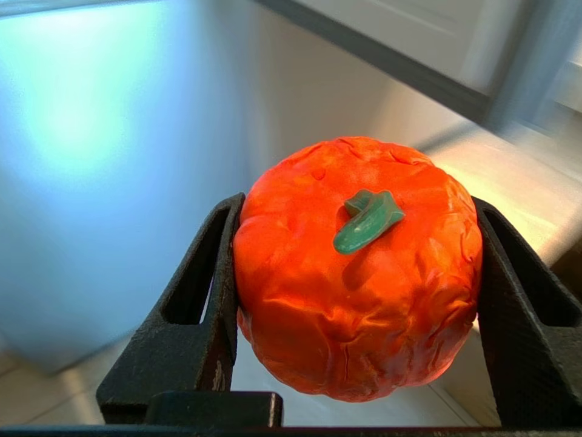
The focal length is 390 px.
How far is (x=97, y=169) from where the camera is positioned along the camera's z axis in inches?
28.78

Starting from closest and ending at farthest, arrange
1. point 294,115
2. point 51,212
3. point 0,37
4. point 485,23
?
point 485,23 → point 0,37 → point 51,212 → point 294,115

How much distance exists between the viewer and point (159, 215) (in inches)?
34.57

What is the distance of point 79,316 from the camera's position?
0.92 meters

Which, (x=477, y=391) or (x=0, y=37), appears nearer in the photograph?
(x=0, y=37)

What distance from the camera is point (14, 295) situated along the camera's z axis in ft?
2.60

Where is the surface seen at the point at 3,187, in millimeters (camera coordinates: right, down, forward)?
(-459, -49, 663)

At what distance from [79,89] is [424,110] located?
3.761ft

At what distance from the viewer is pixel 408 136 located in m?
1.46

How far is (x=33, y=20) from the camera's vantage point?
1.810ft

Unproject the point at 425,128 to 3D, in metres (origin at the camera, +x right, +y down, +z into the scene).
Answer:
(0.525, -0.351, 1.499)

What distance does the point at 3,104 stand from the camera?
0.59m

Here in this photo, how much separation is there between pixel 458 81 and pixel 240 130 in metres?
0.59

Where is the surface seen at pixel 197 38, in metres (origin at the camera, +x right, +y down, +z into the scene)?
(-0.162, -0.314, 0.698)

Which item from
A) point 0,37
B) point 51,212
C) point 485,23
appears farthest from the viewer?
point 51,212

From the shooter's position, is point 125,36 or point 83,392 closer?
point 125,36

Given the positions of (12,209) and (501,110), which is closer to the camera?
(501,110)

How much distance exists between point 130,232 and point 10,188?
23.5cm

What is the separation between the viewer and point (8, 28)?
53.8 centimetres

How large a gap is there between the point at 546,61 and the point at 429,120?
49.12 inches

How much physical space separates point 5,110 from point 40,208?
0.19m

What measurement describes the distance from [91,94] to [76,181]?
0.15 m

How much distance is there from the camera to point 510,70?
309 millimetres
